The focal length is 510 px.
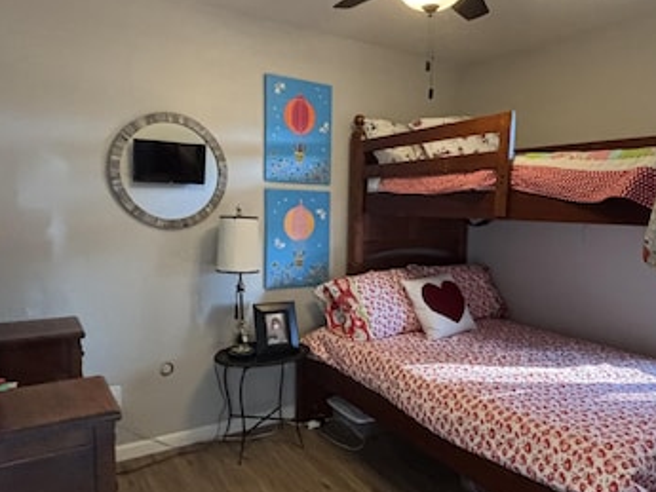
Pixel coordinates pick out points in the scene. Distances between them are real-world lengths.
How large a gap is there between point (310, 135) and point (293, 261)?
780mm

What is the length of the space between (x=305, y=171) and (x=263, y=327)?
99cm

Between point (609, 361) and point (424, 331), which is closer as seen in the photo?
point (609, 361)

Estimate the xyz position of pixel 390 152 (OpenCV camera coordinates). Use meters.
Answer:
(0.39, -0.55, 3.09)

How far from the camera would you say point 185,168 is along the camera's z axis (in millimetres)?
2777

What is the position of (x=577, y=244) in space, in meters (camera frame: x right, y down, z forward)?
(1.51, -0.01, 3.04)

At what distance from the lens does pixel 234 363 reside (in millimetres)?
2706

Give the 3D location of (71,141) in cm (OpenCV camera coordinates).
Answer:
(-124, -50, 256)

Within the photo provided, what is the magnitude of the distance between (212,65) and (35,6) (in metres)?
0.83

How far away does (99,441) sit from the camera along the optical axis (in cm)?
134

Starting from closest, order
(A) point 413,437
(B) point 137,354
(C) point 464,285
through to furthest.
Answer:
(A) point 413,437 < (B) point 137,354 < (C) point 464,285

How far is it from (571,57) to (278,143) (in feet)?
6.00

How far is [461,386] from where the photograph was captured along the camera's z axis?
7.04ft

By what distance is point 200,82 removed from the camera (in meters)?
2.84

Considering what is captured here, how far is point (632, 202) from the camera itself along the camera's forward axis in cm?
186

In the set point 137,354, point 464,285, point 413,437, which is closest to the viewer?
point 413,437

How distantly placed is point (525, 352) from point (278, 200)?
5.39 ft

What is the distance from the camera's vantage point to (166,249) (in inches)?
111

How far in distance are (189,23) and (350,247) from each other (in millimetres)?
1587

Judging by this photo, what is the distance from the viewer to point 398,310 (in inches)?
119

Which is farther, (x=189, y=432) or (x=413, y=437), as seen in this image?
(x=189, y=432)

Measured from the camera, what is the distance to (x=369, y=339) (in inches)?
113
